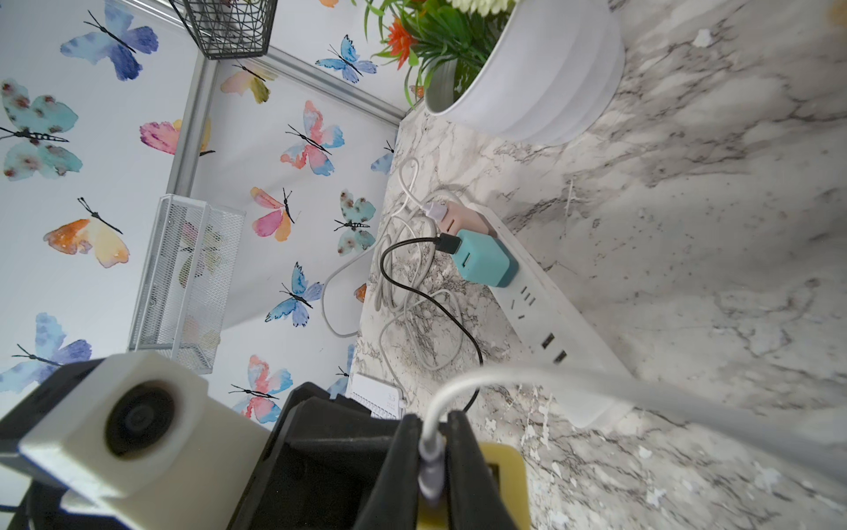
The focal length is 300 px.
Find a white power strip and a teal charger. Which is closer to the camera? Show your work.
White power strip: at (560, 337), depth ≈ 20.2 cm
Teal charger: at (486, 266), depth ≈ 23.4 cm
Comparison: 20.2 < 23.4
Closer: white power strip
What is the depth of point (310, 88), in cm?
67.8
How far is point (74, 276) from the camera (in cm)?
53.2
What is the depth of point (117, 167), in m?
0.546
